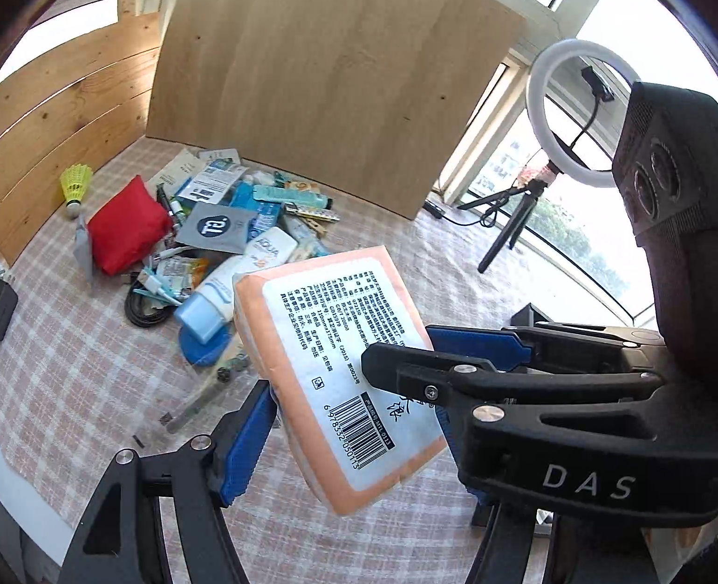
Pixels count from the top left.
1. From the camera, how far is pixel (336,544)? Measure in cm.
17.8 centimetres.
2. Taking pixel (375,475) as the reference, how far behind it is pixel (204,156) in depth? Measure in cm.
25.2 centimetres.
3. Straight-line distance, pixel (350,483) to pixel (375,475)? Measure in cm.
1.2 centimetres.
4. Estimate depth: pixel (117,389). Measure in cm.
18.3 centimetres.
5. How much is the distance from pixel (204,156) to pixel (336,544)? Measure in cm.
51.0 centimetres.
